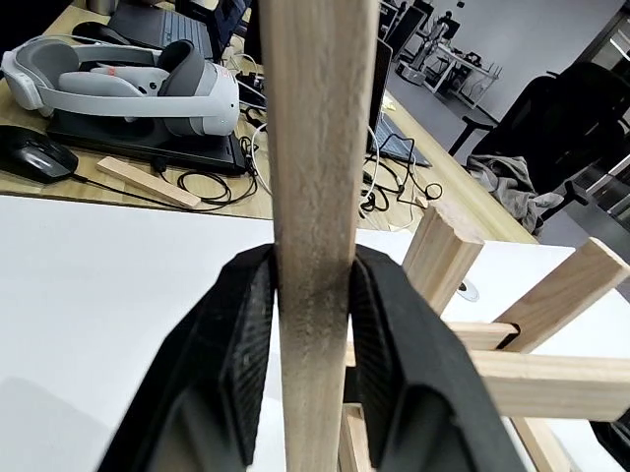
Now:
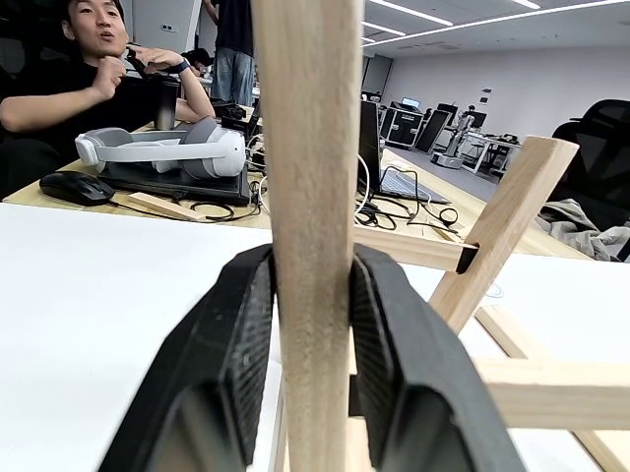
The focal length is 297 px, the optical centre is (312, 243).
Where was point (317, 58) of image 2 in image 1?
moved
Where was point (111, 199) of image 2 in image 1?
[76, 171]
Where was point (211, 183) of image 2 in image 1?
[197, 144]
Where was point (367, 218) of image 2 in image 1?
[366, 200]
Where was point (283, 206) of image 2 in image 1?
moved
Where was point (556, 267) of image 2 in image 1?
[512, 255]
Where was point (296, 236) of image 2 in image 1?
moved
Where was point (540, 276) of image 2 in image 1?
[502, 268]
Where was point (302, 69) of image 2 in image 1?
moved
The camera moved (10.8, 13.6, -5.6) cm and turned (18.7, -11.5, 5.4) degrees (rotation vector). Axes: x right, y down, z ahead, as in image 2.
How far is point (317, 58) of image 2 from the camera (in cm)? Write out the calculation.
In image 1: it moved, so can't triangulate
Depth by eye ≈ 6.6 cm
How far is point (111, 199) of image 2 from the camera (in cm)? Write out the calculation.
In image 1: (76, 171)
Lens distortion: small
Corrected for the turn = (76, 171) rotated by (-18.7, 11.5, -5.4) degrees = (162, 289)
Parallax in y = 289 - 199 = 90 px
Pixels from centre = 289 - 243 = 46 px
Depth = (focal length · move down - pixels from centre · move ahead) / parallax = (297 · 13.6 - 46 · (-5.6)) / 90 = (4039.2 - (-257.6)) / 90 = 4296.8 / 90 = 47.7 cm
